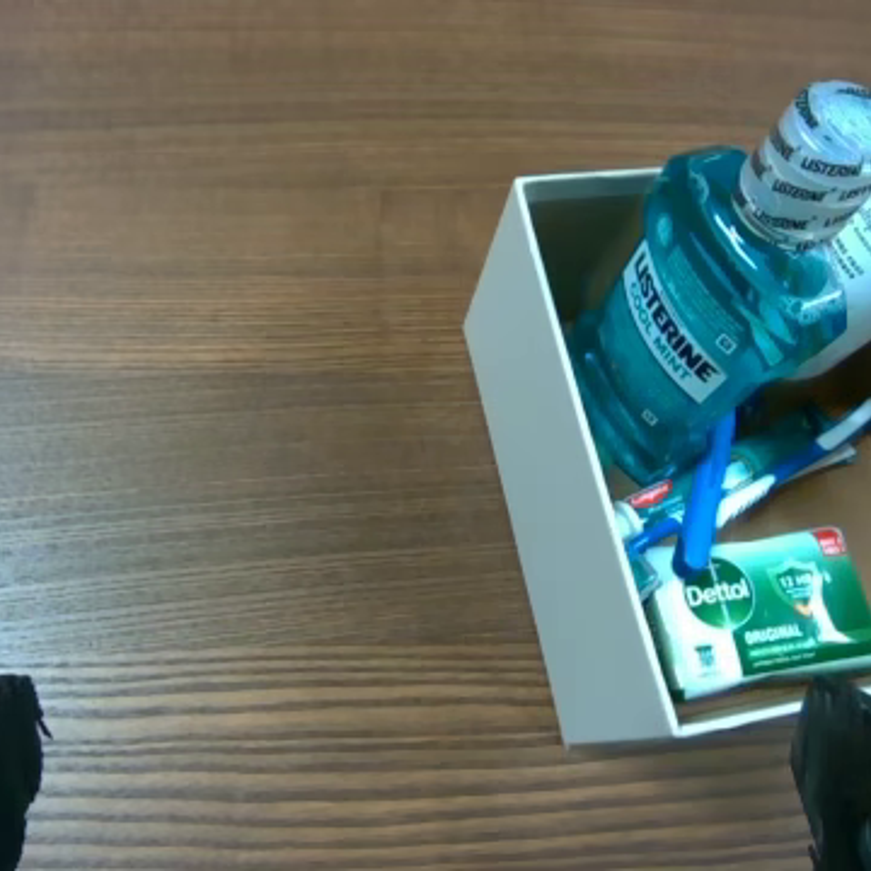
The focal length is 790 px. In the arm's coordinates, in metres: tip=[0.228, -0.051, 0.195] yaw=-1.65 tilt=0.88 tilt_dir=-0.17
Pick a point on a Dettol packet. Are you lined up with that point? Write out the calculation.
Dettol packet: at (768, 618)
Spot straight below the gripper: (353, 761)
Gap right in the picture ≈ 0.153 m
Gap up in the picture ≈ 0.050 m
Picture right, in the arm's axes = (cos(yaw), sin(yaw)) = (cos(-1.65), sin(-1.65)) = (-0.079, -0.997)
Picture up, in the arm's axes = (-sin(yaw), cos(yaw)) = (0.997, -0.079)
Move = gap right * picture right + gap up * picture up = 0.153 * (-0.079, -0.997) + 0.050 * (0.997, -0.079) = (0.038, -0.156) m
New position = tip + move = (0.228, -0.051) + (0.038, -0.156) = (0.266, -0.207) m
Length of the move = sqrt(0.038^2 + (-0.156)^2) = 0.161 m
Lined up (within 0.02 m)? 0.161 >= 0.02, so no
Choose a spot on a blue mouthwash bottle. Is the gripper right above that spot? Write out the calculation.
Blue mouthwash bottle: at (719, 310)
Spot straight below the gripper: (353, 761)
Gap right in the picture ≈ 0.101 m
Gap up in the picture ≈ 0.123 m
Picture right, in the arm's axes = (cos(yaw), sin(yaw)) = (cos(-1.65), sin(-1.65)) = (-0.079, -0.997)
Picture up, in the arm's axes = (-sin(yaw), cos(yaw)) = (0.997, -0.079)
Move = gap right * picture right + gap up * picture up = 0.101 * (-0.079, -0.997) + 0.123 * (0.997, -0.079) = (0.115, -0.110) m
New position = tip + move = (0.228, -0.051) + (0.115, -0.110) = (0.343, -0.161) m
Length of the move = sqrt(0.115^2 + (-0.110)^2) = 0.159 m
Lined up (within 0.02 m)? 0.159 >= 0.02, so no
